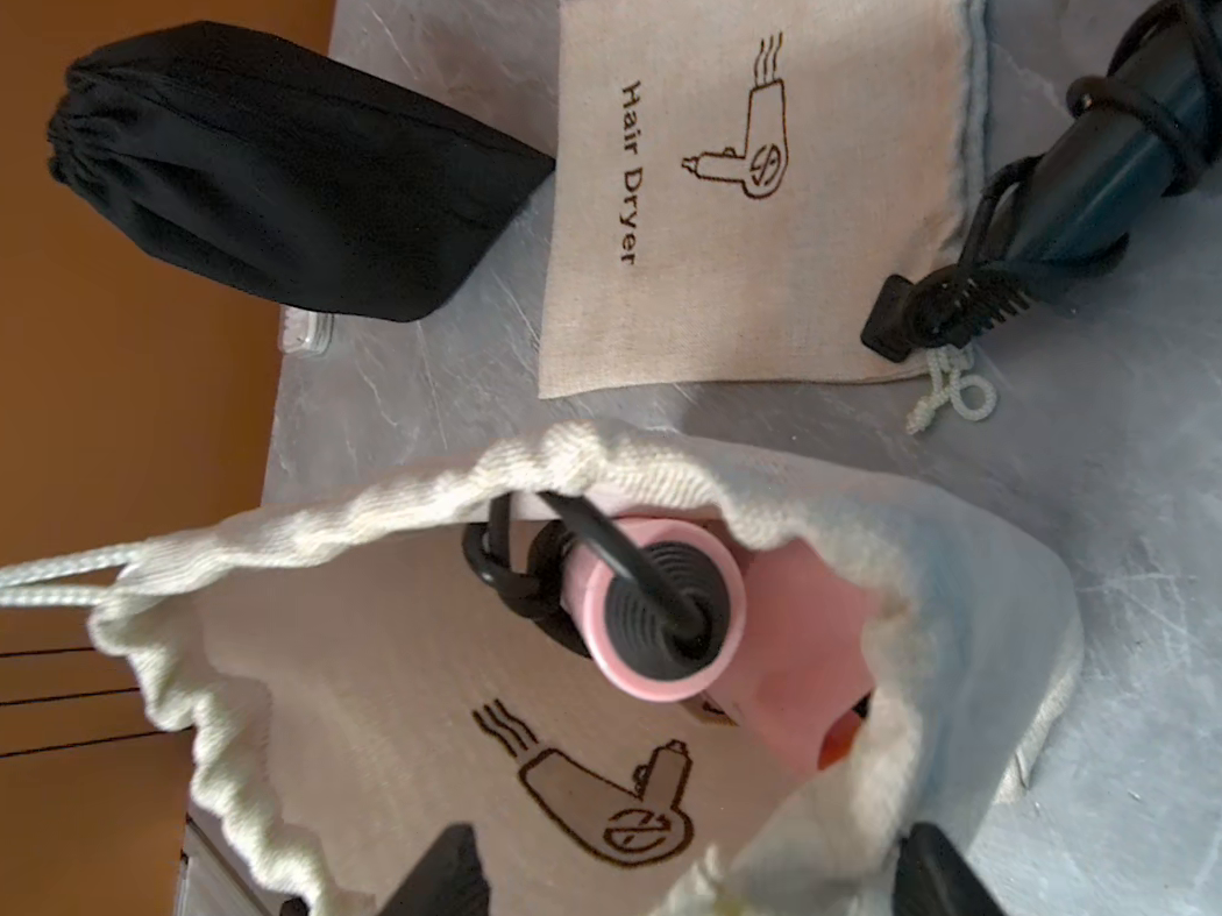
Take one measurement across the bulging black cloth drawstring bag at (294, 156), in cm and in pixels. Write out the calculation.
Physical span: about 12.7 cm
Edge pixels: (240, 290), (334, 60)
Span in pixels = sqrt((334 - 240)^2 + (290 - 60)^2) = 248 px
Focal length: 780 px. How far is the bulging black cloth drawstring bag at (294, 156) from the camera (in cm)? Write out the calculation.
Distance = focal length * physical span / span in pixels = 780 * 12.7 / 248 = 39.9 cm
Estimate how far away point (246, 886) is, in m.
0.610
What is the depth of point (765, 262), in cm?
34.5
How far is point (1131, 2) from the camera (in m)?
0.264
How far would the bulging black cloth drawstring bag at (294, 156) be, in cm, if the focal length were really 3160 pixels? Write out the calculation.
Distance = focal length * physical span / span in pixels = 3160 * 12.7 / 248 = 161.8 cm
